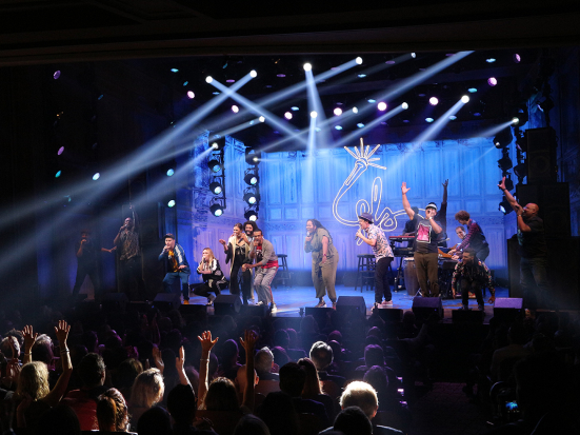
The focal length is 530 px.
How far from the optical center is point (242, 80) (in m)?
12.9

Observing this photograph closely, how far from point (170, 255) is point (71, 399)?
810cm

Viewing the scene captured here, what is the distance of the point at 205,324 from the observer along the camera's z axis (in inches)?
296

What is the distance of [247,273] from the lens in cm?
1057

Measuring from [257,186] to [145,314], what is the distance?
906cm

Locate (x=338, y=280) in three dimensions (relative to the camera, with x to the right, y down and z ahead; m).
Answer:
(1.67, 2.18, 18.20)

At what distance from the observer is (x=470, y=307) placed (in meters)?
10.0

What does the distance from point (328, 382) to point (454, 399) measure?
8.26 feet

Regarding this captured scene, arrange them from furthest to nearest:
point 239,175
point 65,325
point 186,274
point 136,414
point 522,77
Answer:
point 239,175
point 522,77
point 186,274
point 65,325
point 136,414

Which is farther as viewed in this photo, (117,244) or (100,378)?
(117,244)

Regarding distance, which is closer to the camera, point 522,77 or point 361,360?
point 361,360

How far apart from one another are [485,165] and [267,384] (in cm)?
1492

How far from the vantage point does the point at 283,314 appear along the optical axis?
31.7 feet

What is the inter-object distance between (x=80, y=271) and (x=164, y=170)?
128 inches

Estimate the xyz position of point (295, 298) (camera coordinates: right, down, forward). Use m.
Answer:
(0.13, 2.01, 13.03)

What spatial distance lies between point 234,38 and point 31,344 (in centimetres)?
262

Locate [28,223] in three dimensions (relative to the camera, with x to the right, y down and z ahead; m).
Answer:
(-5.17, 0.12, 10.35)

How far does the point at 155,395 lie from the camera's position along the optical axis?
3.12 metres

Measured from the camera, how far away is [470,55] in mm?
11498

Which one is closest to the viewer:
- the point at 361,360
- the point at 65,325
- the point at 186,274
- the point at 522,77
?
the point at 65,325

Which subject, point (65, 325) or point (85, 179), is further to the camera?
point (85, 179)

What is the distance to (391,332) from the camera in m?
7.02

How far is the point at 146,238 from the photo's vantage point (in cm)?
1284
